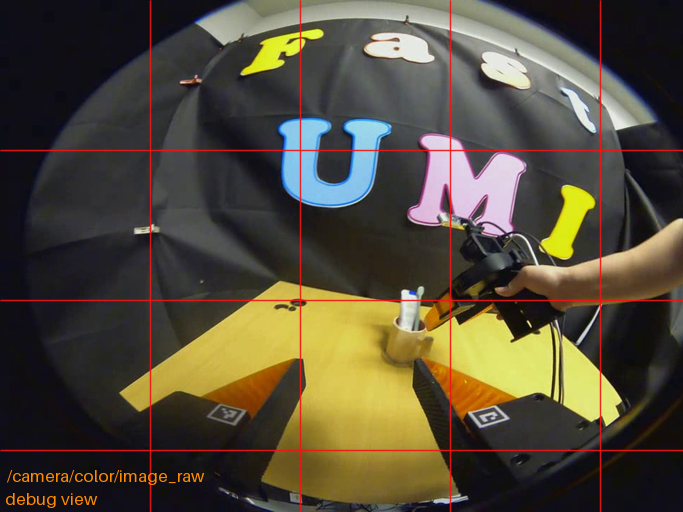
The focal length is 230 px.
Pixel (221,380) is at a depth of 322 mm.
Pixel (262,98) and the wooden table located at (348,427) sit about 972 mm from each other.
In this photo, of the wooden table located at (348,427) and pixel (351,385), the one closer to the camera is the wooden table located at (348,427).
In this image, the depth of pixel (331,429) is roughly 255 mm.
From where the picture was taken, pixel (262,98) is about 544 mm away.
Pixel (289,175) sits 627 mm from the camera.
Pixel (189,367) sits 327 mm from the camera.
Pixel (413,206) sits 619 mm from the camera.
